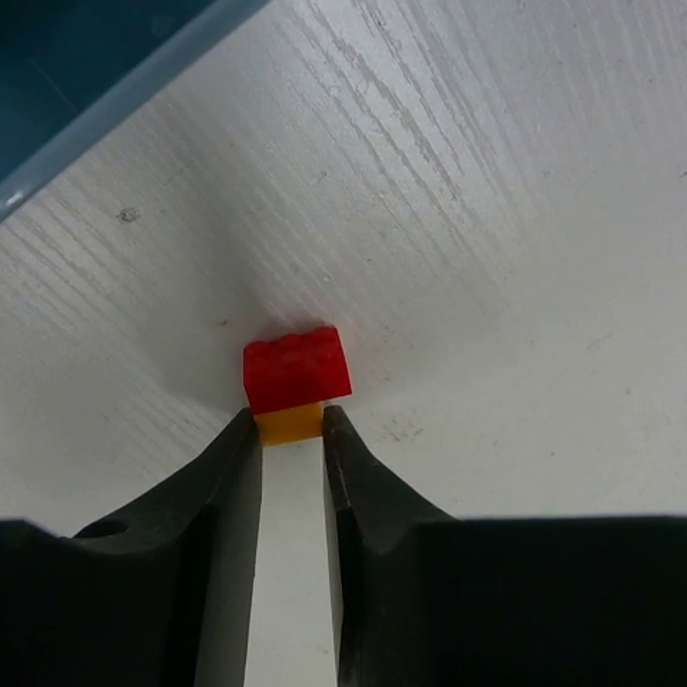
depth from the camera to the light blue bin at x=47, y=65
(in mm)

Looks like 103 millimeters.

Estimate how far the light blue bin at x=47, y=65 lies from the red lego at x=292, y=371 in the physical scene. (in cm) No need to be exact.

approx 8 centimeters

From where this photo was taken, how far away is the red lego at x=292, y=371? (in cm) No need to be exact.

Around 13 centimeters.

